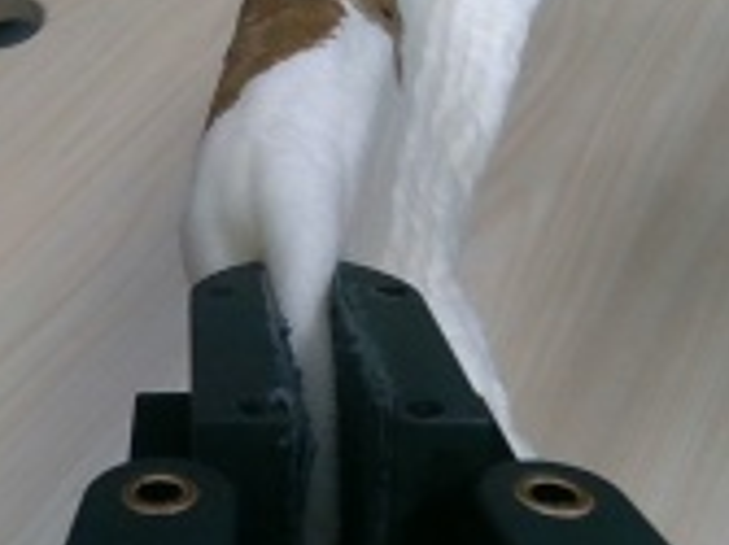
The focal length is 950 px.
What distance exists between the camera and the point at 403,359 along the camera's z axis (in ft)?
0.290

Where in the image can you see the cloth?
[381,67]

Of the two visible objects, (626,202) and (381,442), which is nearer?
(381,442)

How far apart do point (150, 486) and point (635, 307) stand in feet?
1.145

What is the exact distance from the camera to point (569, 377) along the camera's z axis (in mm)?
373

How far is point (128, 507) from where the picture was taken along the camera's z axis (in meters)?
0.068

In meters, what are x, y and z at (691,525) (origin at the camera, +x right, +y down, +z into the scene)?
(0.109, 0.086, 0.341)

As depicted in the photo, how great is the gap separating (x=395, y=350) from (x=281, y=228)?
22 mm

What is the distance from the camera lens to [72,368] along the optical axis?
350 mm

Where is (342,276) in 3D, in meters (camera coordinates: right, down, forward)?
(-0.003, 0.001, 0.107)

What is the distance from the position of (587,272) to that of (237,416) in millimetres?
344

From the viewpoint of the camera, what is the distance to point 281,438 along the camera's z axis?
77 mm

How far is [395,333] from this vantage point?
0.094 m

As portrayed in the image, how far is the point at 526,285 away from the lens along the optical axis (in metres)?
0.399

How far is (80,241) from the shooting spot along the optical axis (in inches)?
15.30

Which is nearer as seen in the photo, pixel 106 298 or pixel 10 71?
pixel 106 298

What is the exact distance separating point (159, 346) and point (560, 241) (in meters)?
0.174

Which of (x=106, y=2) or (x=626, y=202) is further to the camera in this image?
(x=106, y=2)
